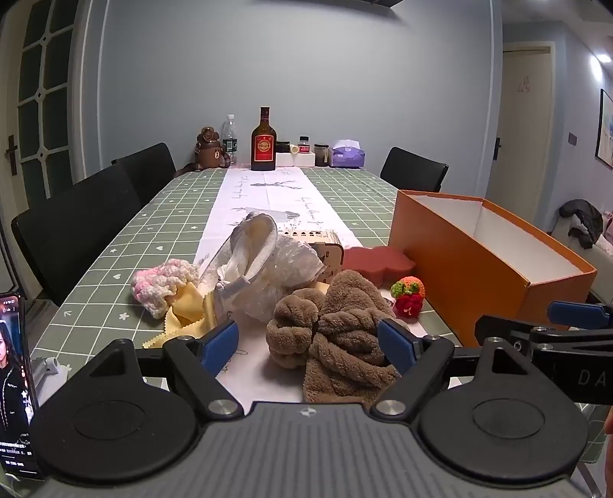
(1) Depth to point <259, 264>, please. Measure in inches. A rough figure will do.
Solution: 10 inches
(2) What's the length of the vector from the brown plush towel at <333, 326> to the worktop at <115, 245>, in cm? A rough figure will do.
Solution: 46 centimetres
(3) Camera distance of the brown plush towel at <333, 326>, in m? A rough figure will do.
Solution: 0.24 metres
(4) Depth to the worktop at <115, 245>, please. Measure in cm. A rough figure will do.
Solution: 46 centimetres
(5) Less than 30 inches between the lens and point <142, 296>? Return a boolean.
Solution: true
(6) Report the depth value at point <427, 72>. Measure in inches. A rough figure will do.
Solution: 45 inches
